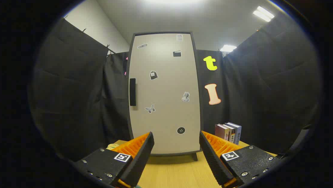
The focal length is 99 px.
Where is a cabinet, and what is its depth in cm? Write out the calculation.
Pixel: (164, 93)
Endpoints: (128, 95), (199, 92)
Span in the image = sqrt((199 - 128)**2 + (95 - 92)**2) = 71 px
Actual span ~ 34.1 cm
Distance = focal length * actual span / span in the image = 99 * 34.1 / 71 = 47.5 cm
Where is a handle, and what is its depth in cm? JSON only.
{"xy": [132, 92], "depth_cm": 43.0}
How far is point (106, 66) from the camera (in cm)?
117.9
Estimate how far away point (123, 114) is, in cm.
105.6
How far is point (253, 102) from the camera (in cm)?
71.5
